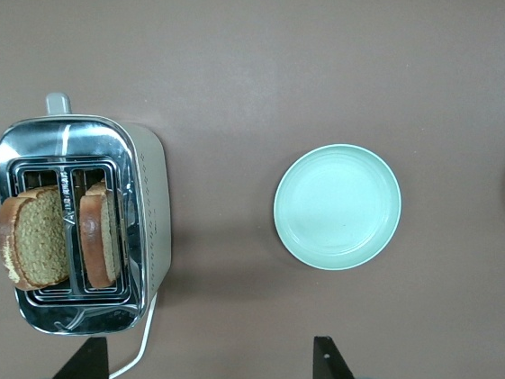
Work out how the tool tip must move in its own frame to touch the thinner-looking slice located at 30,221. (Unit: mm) 198 mm to the left, then 36 mm up, then 192 mm forward
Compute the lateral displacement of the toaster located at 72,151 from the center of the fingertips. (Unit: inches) 6.3 in to the left
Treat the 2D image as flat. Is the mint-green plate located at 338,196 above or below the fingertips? Above
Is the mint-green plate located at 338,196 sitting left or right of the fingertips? Right
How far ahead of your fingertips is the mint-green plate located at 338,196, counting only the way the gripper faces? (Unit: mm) ~396 mm
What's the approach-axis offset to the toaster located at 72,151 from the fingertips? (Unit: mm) ~208 mm
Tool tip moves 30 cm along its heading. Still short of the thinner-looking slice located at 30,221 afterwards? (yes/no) No
